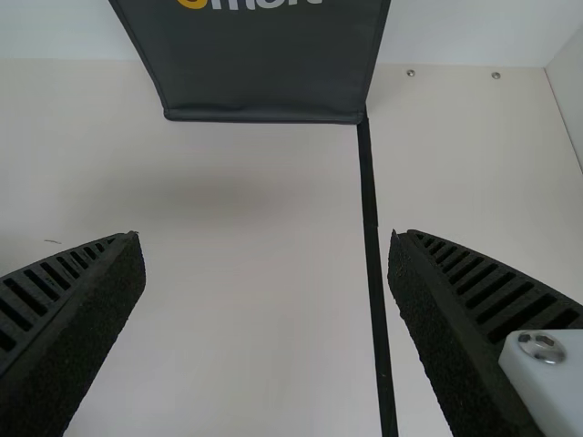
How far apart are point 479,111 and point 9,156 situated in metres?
0.70

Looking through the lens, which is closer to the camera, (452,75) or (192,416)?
(192,416)

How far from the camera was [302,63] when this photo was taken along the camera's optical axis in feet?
1.45

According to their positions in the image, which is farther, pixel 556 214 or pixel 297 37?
pixel 556 214

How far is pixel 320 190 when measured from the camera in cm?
48.8

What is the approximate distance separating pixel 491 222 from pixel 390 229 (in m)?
0.14

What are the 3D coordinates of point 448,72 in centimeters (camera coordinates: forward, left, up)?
(57.7, -25.4, 23.7)

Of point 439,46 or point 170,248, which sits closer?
point 170,248

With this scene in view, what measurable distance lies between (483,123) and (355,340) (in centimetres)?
37.8

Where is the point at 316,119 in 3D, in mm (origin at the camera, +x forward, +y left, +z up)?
(525, -36, 144)

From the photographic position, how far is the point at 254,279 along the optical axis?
439 mm

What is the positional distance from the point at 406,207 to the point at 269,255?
0.20m

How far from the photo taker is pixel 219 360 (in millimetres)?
401

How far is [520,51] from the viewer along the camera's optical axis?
55.0 centimetres

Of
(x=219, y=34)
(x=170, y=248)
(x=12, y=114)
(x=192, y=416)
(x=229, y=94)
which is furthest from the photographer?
(x=12, y=114)

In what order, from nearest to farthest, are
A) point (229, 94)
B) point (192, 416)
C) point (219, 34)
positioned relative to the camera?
point (192, 416), point (219, 34), point (229, 94)

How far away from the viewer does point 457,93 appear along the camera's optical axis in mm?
560

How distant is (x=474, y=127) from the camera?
21.01 inches

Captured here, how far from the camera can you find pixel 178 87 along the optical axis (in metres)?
0.48

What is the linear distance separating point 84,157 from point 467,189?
1.779ft

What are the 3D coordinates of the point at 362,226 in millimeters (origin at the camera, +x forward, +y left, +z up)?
(468, -91, -11)

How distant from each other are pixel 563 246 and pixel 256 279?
0.40 meters

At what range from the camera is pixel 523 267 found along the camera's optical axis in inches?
17.61
